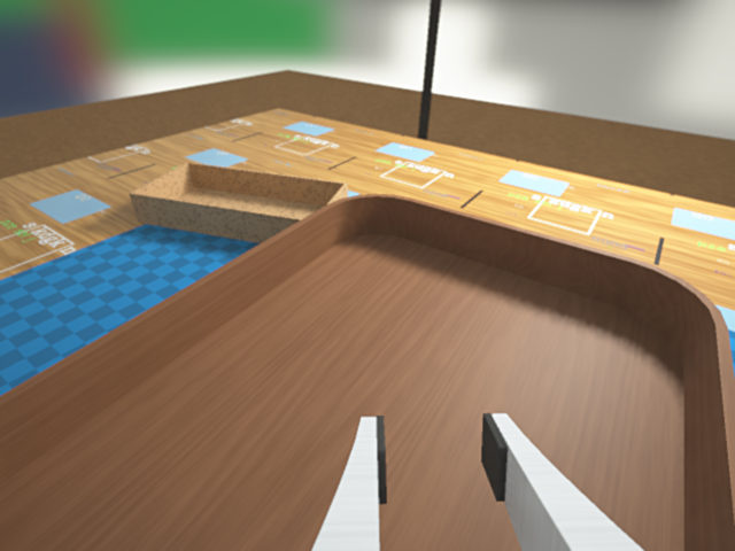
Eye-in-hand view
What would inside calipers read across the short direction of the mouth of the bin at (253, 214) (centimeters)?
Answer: 7.3
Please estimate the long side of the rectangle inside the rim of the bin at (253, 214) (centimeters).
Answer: 15.6
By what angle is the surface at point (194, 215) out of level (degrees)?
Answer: 90
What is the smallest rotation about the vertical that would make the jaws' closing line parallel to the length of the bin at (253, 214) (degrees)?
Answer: 16
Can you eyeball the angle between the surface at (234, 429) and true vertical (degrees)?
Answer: 90
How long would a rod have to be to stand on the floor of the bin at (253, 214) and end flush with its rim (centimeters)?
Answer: 2.4
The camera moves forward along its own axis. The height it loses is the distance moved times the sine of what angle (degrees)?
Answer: 35
